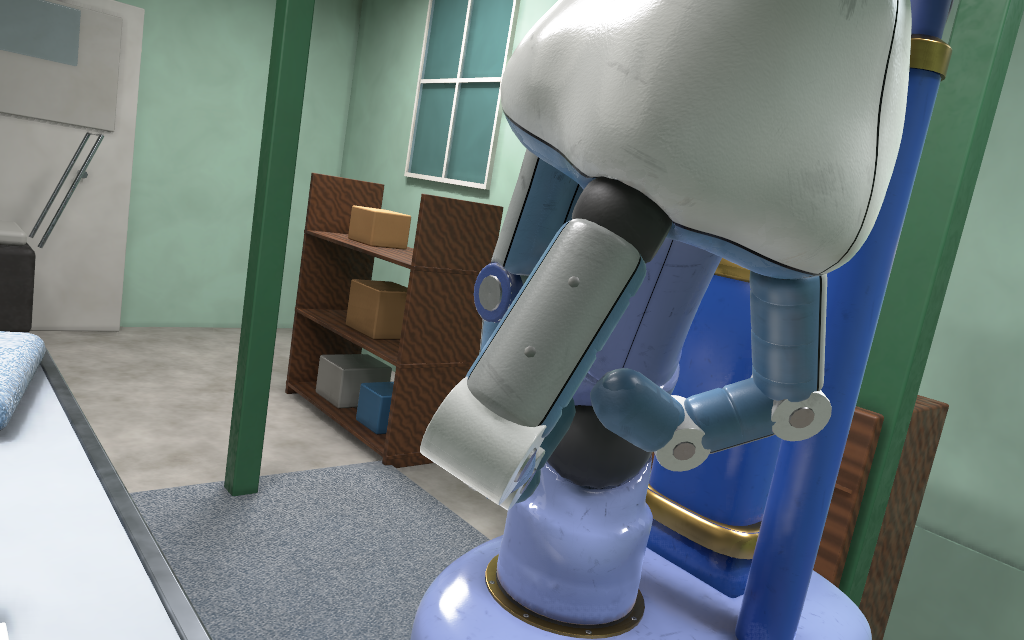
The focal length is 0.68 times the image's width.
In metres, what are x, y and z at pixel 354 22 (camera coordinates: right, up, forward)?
(-1.194, 2.256, 5.346)

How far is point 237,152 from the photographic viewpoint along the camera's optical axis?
5.026m

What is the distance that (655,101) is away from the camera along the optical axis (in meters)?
0.124

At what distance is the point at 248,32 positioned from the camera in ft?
16.026

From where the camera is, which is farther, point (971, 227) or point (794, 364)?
point (971, 227)

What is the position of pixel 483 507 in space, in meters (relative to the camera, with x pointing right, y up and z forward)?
(-0.121, -0.795, 2.989)

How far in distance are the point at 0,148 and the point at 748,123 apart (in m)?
5.013

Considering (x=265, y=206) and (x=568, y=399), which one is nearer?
(x=568, y=399)

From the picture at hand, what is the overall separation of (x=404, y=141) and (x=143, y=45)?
1.733 metres

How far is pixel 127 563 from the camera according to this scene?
0.730 meters

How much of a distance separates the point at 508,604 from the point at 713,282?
401mm

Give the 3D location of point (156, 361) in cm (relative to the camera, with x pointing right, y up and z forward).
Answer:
(-211.1, -24.6, 418.7)

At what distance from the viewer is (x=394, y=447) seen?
3200 millimetres

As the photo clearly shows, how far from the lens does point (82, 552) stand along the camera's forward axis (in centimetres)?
73.5

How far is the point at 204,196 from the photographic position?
495.4 centimetres

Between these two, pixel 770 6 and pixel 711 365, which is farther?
pixel 711 365

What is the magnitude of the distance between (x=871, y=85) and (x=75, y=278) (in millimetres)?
5149

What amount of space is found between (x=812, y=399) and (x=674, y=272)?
0.921ft

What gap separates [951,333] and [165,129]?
4635 mm

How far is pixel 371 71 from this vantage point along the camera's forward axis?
5.224 meters

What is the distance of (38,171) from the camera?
418.4cm

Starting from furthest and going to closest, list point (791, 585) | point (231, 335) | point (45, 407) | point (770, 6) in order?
1. point (231, 335)
2. point (45, 407)
3. point (791, 585)
4. point (770, 6)

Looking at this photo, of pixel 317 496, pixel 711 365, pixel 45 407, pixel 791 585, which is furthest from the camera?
pixel 317 496
